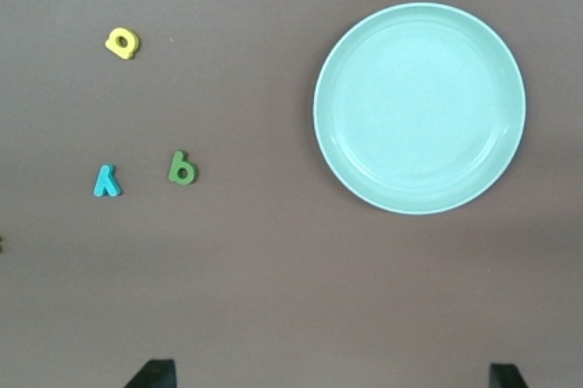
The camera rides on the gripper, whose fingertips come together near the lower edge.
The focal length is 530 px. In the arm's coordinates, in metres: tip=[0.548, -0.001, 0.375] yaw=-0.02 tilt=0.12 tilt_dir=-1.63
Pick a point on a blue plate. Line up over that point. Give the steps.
Blue plate: pixel (419, 96)
Where the gripper would land: (359, 154)
Gap right in the image ≈ 0.059 m
Gap up in the image ≈ 0.055 m
Image right, in the arm's axes = (cos(yaw), sin(yaw)) = (cos(-0.02), sin(-0.02)) = (1.000, -0.020)
Image up, in the arm's axes = (-sin(yaw), cos(yaw)) = (0.020, 1.000)
Move = gap right · image right + gap up · image up = 0.059 · (1.000, -0.020) + 0.055 · (0.020, 1.000) = (0.060, 0.054) m
Goal = tip + move = (0.548, -0.001) + (0.060, 0.054) = (0.608, 0.053) m
Length of the move = √(0.060² + 0.054²) = 0.081 m
Lined up before the move (within 0.02 m)? 0.081 ≥ 0.02, so no
